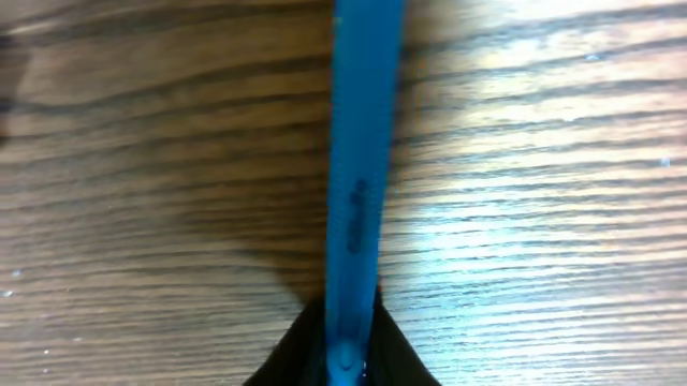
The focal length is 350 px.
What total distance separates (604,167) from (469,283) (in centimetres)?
4.1

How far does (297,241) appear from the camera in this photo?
0.09 meters

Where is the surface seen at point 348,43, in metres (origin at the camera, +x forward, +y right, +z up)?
(0.063, 0.001, 0.027)

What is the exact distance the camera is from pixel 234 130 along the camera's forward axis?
0.247 feet

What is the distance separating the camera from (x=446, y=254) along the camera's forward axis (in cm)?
8.7

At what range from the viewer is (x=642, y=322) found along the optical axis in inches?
3.71

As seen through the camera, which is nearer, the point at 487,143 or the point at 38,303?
the point at 487,143

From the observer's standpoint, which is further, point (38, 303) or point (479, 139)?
point (38, 303)

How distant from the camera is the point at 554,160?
0.07 meters

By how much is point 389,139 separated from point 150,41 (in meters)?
0.05

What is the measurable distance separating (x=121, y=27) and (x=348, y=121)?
0.05 meters

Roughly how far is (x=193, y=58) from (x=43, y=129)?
0.135 feet

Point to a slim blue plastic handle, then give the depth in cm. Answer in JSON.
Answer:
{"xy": [360, 161], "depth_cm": 7.1}

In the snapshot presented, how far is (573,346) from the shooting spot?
0.10 m

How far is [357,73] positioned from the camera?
6.5 cm

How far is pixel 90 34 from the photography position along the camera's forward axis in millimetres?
68

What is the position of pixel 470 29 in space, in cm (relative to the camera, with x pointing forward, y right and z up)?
(6.3, 2.3, 3.0)
